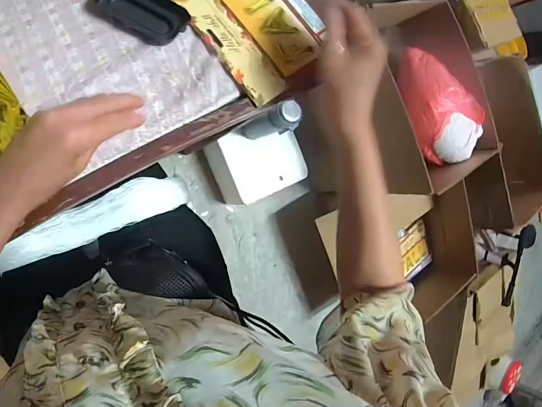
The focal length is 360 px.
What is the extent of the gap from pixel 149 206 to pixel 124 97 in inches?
10.13

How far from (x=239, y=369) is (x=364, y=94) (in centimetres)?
28.1

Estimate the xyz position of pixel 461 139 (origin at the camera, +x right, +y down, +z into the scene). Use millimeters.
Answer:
(541, -178, 886)

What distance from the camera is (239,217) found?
1159 mm

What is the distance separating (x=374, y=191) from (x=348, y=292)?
0.12 meters

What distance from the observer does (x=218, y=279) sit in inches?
22.07

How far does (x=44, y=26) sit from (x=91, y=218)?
300 millimetres

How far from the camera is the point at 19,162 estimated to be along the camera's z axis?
23.5 cm

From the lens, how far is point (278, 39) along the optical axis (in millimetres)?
420

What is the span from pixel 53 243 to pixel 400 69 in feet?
3.16

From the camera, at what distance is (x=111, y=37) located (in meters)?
0.35

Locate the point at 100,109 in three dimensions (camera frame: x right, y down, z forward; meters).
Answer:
(-0.144, -0.086, 0.283)

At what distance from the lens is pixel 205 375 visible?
0.701ft

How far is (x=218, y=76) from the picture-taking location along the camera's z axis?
396 mm

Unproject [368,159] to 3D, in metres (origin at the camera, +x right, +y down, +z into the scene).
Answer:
(0.106, -0.047, 0.375)

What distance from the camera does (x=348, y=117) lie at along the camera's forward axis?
35.5cm

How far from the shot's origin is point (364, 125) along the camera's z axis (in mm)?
365
